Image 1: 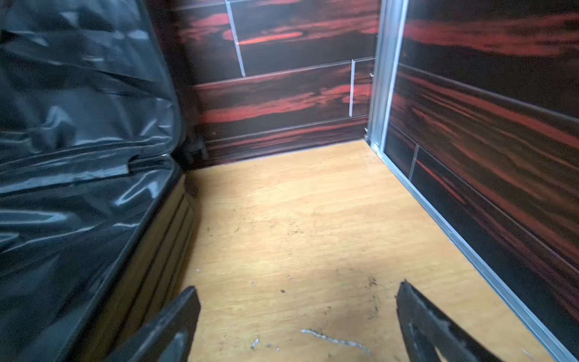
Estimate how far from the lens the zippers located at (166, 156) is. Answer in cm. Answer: 30.9 centimetres
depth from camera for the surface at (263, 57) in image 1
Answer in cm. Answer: 39.8 centimetres
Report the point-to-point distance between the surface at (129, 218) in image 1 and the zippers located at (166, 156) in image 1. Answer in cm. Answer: 11.6 centimetres
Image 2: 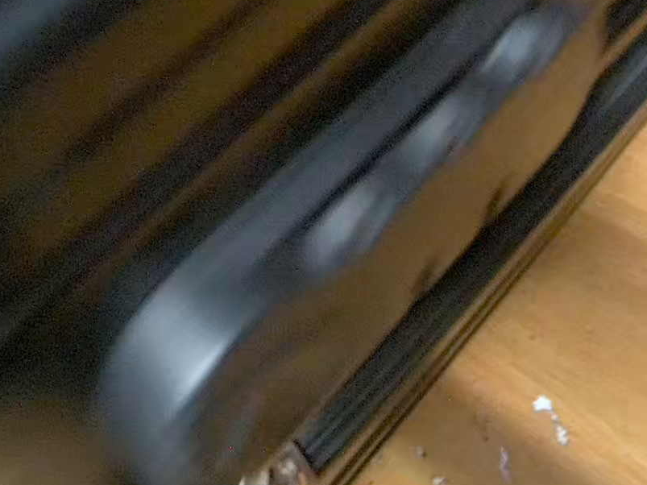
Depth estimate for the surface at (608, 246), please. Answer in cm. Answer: 23.8 centimetres
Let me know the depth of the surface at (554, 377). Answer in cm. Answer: 21.3 centimetres
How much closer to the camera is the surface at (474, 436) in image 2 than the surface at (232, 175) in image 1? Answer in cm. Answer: 22.8 centimetres
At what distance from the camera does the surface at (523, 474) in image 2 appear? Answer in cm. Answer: 19.6 centimetres
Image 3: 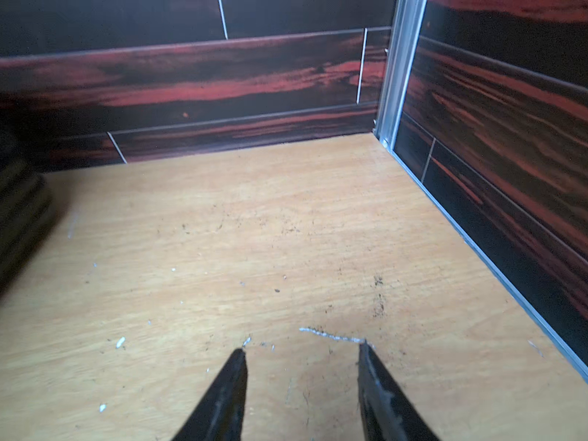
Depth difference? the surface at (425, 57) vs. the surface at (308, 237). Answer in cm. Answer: 8.8 centimetres
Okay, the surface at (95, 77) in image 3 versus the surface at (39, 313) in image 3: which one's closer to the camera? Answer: the surface at (39, 313) in image 3
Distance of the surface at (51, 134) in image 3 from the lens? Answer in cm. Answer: 41.0 centimetres
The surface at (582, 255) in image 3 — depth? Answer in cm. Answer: 23.0 centimetres
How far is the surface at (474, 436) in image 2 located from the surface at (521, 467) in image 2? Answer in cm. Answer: 1.7 centimetres
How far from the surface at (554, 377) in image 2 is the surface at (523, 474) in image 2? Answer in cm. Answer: 3.6 centimetres
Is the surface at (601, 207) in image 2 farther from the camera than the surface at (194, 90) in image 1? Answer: nope
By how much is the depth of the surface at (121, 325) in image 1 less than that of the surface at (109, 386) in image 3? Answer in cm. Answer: 3.2 centimetres
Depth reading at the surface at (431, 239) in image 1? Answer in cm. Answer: 26.7 centimetres
